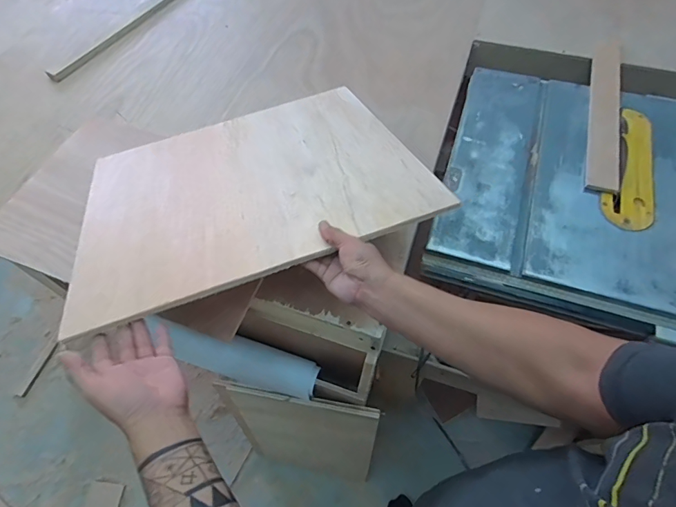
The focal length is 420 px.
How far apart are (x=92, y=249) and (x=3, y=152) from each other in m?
0.519

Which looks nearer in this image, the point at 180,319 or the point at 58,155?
the point at 180,319

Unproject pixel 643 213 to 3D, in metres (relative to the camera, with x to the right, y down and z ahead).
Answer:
(0.579, -0.076, 0.800)

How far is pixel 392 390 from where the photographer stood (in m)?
1.391

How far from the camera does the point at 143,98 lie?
989 mm

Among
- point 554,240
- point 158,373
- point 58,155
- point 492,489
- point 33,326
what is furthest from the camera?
point 33,326

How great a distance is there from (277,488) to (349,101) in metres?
1.170

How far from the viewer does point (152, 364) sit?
50.8cm

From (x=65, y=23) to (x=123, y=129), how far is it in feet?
1.691

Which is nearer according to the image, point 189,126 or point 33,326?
point 189,126

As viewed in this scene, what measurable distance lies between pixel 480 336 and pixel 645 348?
14.0cm

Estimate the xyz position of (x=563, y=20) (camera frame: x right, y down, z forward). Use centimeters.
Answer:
(68.8, -71.1, 128.5)

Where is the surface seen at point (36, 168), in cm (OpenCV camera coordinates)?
(-65.4, -18.3, 89.3)

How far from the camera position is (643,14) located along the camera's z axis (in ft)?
4.034

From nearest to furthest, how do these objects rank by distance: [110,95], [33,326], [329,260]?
[329,260], [110,95], [33,326]

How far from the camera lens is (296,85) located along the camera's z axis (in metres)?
1.008

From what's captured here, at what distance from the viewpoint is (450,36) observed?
1146mm

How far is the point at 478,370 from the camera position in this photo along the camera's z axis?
0.451m

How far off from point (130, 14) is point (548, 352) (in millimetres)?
1364

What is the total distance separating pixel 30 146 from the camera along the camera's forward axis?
0.940 m

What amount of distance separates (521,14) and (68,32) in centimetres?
134.1

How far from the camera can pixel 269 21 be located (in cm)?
115.0
